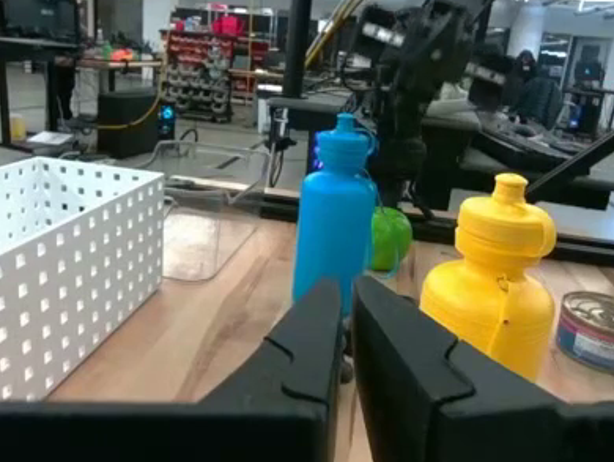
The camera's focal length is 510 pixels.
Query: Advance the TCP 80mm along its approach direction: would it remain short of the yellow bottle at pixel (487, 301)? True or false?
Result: True
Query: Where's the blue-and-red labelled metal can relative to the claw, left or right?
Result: Right, judging by the image.
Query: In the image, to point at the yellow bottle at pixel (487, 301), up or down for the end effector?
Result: Shift down.
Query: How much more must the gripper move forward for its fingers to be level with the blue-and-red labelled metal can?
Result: The blue-and-red labelled metal can is 287mm ahead.
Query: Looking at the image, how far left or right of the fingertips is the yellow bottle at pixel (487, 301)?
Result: 86mm right or so.
